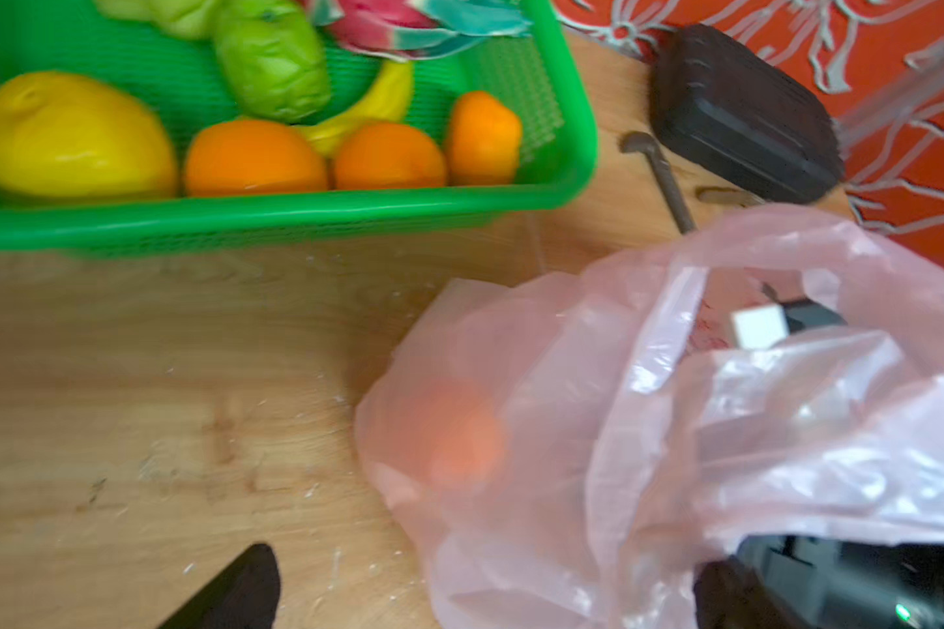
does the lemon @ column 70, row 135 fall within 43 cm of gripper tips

yes

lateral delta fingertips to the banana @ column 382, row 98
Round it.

left by 7 cm

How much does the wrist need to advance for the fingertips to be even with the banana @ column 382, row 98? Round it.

29 cm

